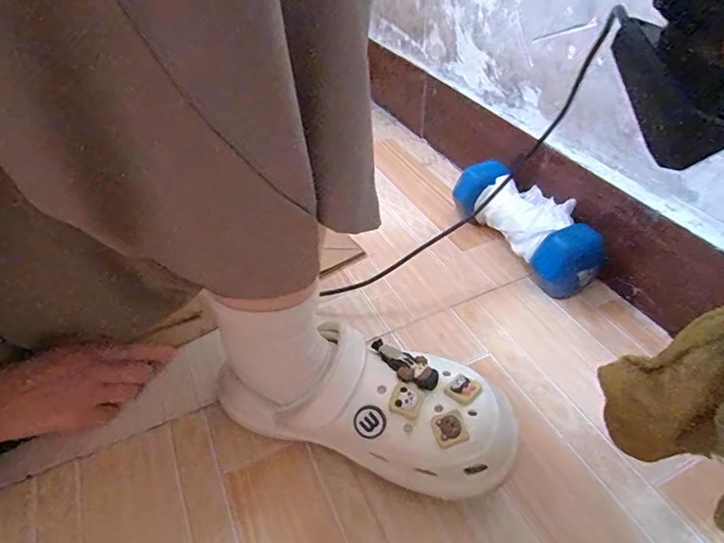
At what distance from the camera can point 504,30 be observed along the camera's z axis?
55.7cm

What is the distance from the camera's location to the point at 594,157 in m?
0.50

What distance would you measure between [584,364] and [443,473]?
203 mm

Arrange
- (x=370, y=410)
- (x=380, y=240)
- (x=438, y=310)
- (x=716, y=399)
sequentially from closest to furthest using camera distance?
(x=716, y=399)
(x=370, y=410)
(x=438, y=310)
(x=380, y=240)

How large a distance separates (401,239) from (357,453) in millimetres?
302

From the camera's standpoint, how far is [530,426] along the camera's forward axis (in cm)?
40.4

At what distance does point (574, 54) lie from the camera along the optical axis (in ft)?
1.59

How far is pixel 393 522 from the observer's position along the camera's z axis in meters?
0.36

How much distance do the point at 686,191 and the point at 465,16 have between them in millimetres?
352

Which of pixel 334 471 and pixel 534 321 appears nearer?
pixel 334 471

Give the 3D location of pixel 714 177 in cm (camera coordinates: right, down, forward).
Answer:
(29.3, -7.7, 39.9)

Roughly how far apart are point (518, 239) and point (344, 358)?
288mm

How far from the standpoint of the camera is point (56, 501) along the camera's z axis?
1.217ft

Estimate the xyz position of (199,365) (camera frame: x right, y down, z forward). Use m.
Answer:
(-0.161, 0.093, 0.477)

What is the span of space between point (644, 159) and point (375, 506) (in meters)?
0.39

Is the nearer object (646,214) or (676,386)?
(676,386)

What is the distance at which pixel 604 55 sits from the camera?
0.45 meters

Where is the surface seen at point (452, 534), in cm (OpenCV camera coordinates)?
(6.5, 19.1, 34.9)

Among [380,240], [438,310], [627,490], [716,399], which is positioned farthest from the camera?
[380,240]

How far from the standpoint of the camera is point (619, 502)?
0.36 m

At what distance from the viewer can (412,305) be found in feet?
1.69

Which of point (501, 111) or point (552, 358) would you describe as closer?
point (552, 358)

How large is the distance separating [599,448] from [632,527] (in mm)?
58
